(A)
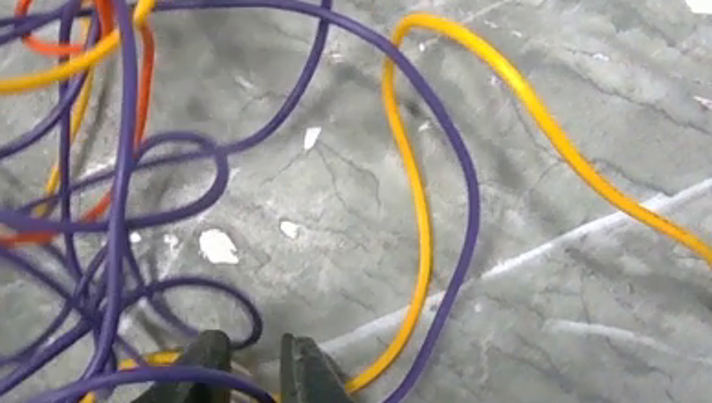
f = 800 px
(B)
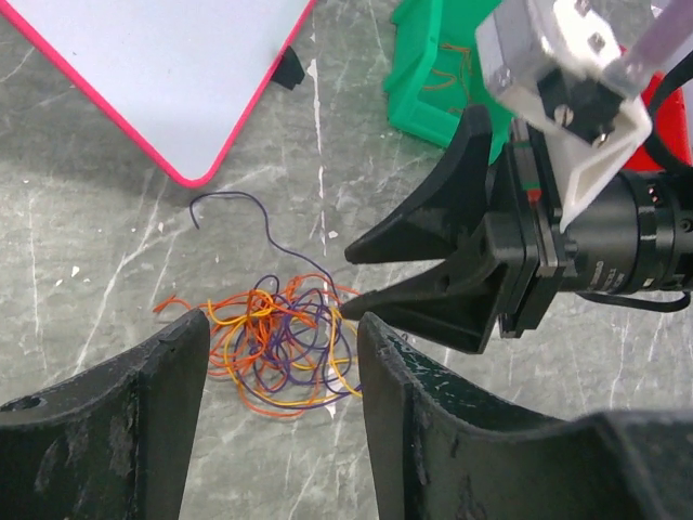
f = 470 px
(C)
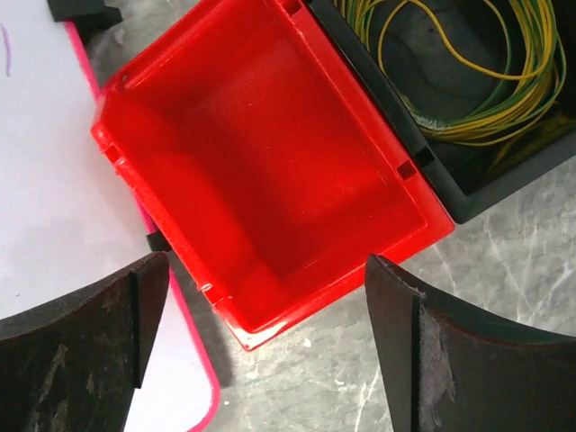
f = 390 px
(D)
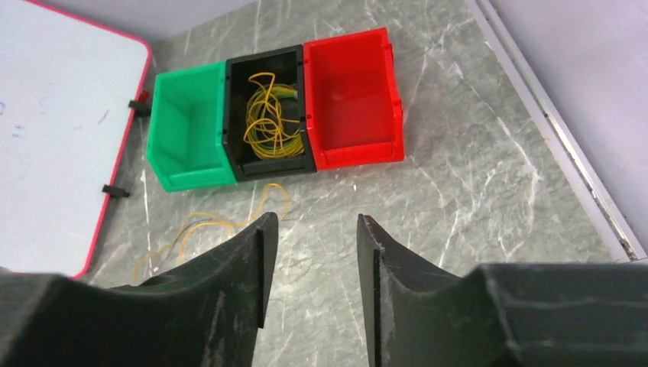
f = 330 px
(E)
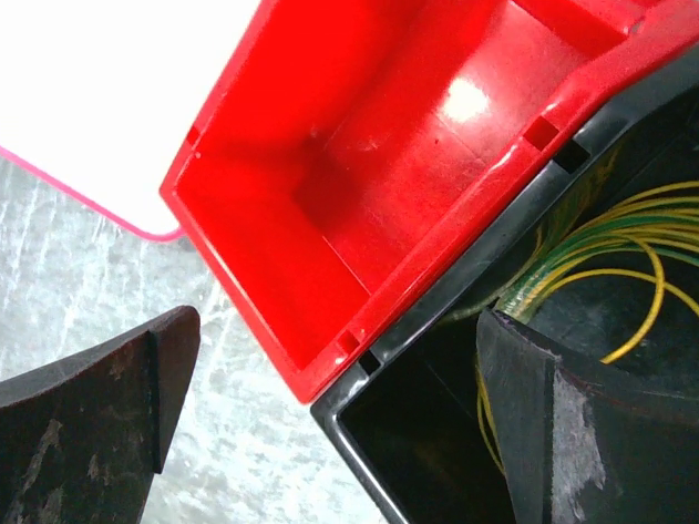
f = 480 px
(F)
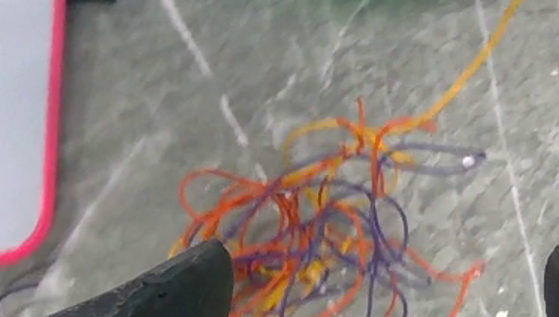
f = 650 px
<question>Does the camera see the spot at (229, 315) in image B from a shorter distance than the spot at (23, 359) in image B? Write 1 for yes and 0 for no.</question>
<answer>0</answer>
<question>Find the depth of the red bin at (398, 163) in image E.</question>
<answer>23.8 centimetres</answer>
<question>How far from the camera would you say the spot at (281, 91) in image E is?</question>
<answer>21.9 centimetres</answer>
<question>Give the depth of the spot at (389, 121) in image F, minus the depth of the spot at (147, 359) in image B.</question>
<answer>28.8 centimetres</answer>
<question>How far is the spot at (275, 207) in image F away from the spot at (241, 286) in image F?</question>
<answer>4.6 centimetres</answer>
